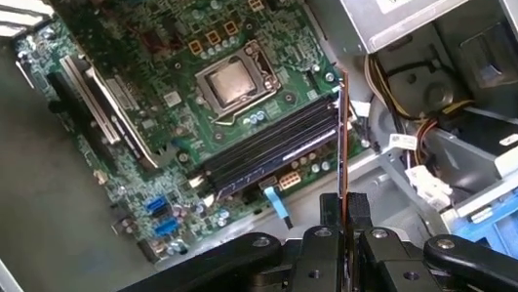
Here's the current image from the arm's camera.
<question>How wide does the hand have to open to take the processor socket? Reply in plain English.</question>
<answer>6.6cm or so.</answer>
